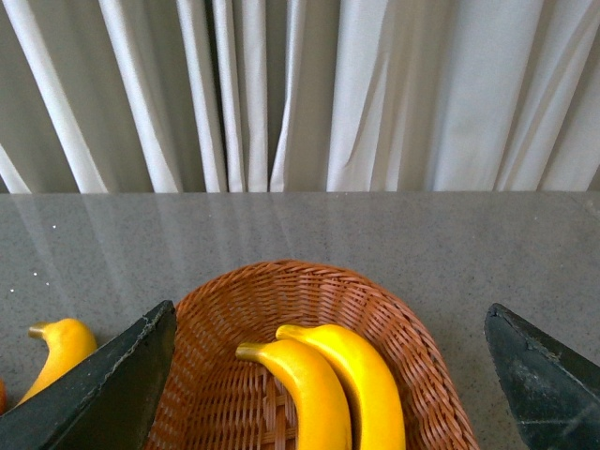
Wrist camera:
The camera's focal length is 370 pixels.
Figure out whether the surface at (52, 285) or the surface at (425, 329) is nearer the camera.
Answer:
the surface at (425, 329)
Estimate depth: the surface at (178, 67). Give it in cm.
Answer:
56 centimetres
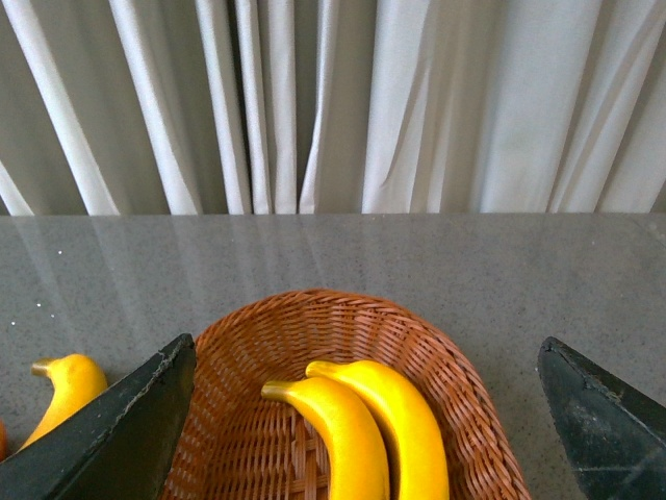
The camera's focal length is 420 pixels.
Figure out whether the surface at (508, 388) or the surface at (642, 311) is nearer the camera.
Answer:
the surface at (508, 388)
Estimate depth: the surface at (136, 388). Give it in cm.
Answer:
8 centimetres
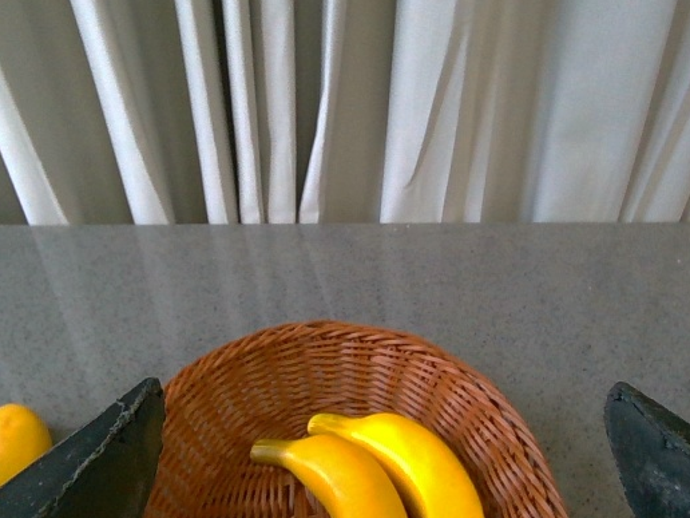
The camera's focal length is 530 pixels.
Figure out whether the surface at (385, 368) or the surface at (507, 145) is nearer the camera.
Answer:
the surface at (385, 368)
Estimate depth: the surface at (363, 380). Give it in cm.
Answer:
37 centimetres
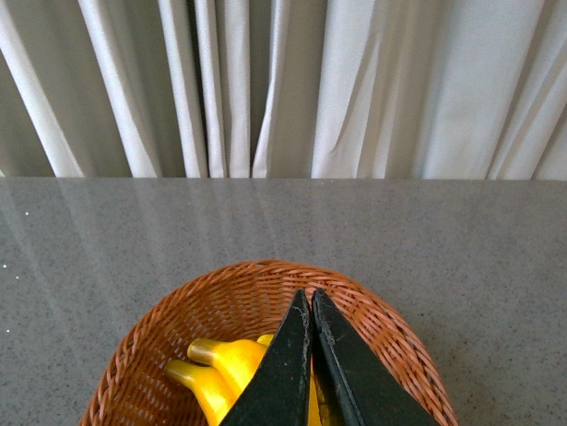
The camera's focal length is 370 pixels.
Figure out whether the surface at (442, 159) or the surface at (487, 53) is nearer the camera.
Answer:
the surface at (487, 53)
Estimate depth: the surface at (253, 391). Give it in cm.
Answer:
6 centimetres
